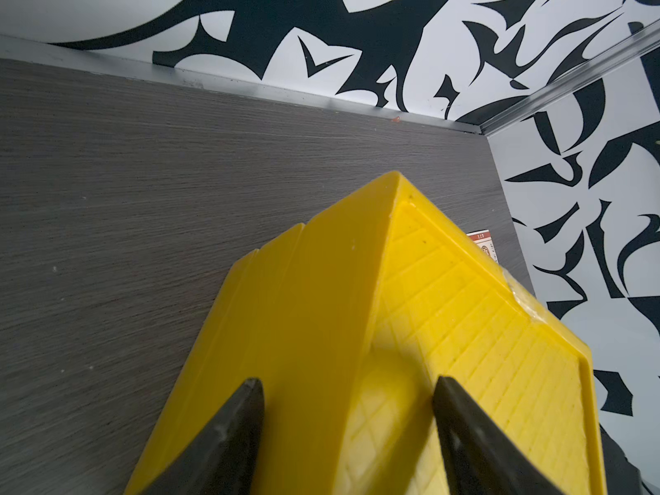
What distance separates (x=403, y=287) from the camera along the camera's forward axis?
8.9 cm

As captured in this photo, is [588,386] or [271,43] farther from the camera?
[271,43]

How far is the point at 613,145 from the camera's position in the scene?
0.578 m

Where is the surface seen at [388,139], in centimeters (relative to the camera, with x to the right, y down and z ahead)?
(10.5, -17.9, 47.6)

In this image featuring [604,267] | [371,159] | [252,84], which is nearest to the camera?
[252,84]

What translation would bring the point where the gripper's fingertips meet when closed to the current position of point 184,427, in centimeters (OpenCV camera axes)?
(-8.1, 4.1, 5.6)

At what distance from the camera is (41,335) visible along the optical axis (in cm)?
20.7

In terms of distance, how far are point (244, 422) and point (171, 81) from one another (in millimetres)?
338

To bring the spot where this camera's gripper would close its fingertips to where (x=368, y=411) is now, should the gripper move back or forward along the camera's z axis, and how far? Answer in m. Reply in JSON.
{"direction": "back", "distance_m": 0.029}

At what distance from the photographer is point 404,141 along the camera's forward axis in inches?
19.75

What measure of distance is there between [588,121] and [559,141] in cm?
6.5

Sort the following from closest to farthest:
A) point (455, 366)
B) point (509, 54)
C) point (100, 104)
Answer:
point (455, 366)
point (100, 104)
point (509, 54)

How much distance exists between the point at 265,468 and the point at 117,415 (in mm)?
206

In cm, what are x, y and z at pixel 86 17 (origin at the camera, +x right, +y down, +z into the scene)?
(-20.6, -18.3, 23.9)

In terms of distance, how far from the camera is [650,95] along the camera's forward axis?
0.520m

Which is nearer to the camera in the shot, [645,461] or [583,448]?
[583,448]

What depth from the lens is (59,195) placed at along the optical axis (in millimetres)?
227

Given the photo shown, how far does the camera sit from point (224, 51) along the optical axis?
0.310 meters

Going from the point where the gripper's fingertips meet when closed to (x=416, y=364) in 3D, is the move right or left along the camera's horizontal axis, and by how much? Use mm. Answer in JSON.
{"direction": "right", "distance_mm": 21}

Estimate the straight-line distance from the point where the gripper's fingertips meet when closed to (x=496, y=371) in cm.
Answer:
6.5

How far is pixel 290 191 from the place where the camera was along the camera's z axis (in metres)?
0.344

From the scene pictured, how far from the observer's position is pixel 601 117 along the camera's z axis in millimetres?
583

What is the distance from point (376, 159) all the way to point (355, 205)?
1.169 ft

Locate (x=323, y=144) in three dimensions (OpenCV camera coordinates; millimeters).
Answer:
(-7, -138, 390)

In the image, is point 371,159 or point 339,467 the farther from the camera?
point 371,159

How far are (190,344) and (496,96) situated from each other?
74.4 cm

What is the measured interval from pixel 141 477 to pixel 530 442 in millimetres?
231
